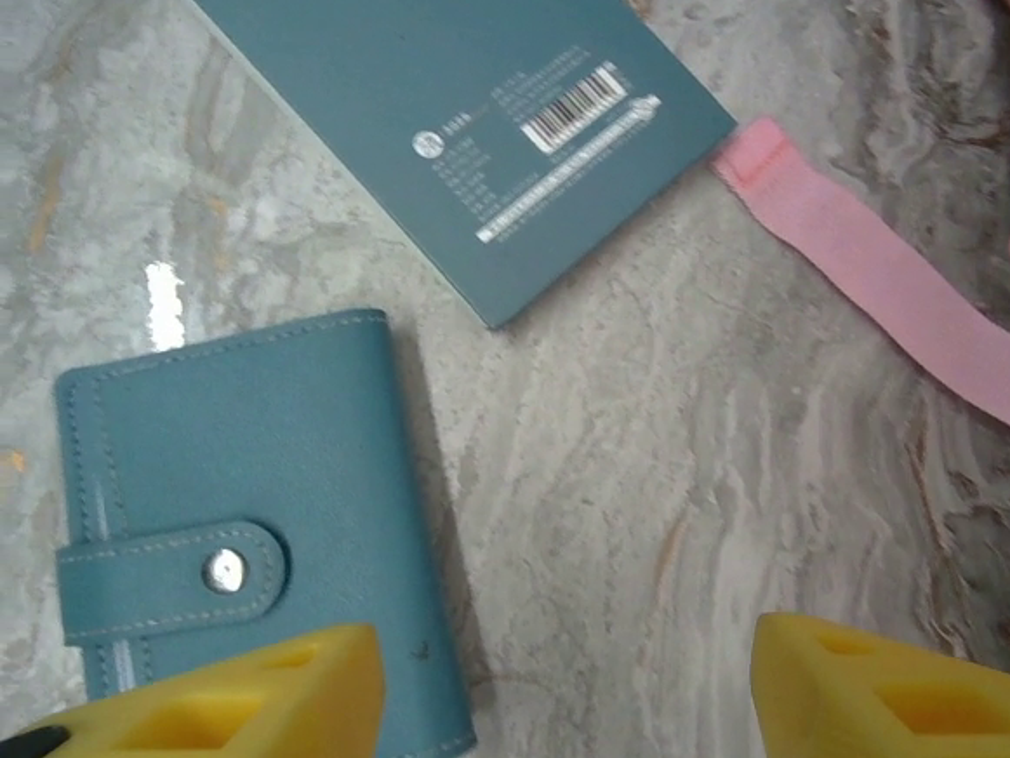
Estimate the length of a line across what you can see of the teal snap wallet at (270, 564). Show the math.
True size ≈ 7.9 cm
Opposite edges: (61, 609), (428, 531)
Size in the image = sqrt((428 - 61)^2 + (609 - 531)^2) = 375 px
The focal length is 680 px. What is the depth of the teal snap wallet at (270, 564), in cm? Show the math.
Distance = focal length * true size / size in the image = 680 * 7.9 / 375 = 14.3 cm
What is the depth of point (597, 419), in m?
0.183
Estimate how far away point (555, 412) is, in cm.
18.2
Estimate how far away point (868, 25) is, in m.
0.217
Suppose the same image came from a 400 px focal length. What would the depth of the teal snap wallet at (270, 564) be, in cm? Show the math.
Distance = focal length * true size / size in the image = 400 * 7.9 / 375 = 8.4 cm
